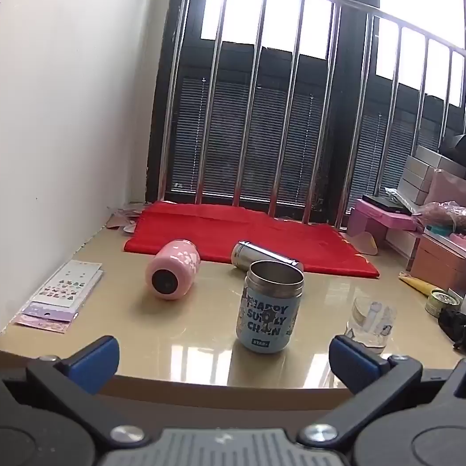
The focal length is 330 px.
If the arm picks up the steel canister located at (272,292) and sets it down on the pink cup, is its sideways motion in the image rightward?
no

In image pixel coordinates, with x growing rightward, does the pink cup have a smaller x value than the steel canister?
yes

